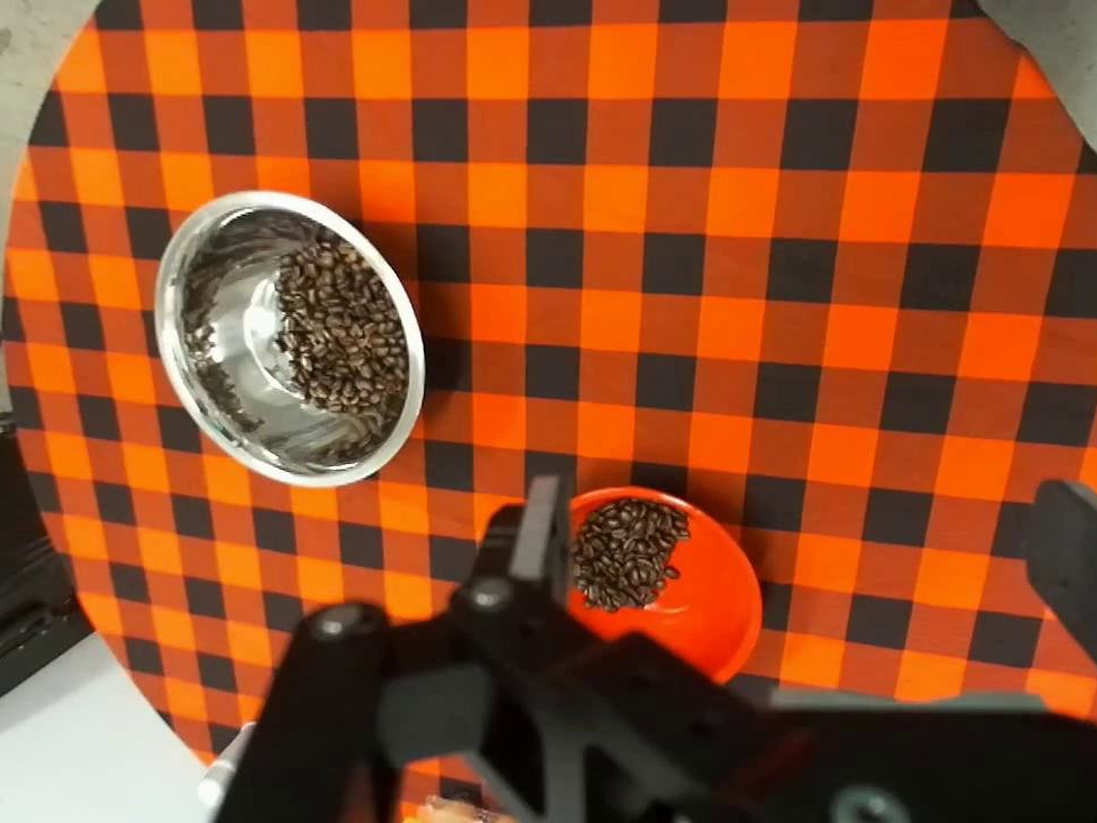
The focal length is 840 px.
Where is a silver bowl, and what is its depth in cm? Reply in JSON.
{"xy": [256, 333], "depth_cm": 61.2}
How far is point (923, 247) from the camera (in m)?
0.499
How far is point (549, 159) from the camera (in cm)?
53.8
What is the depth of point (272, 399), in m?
0.614
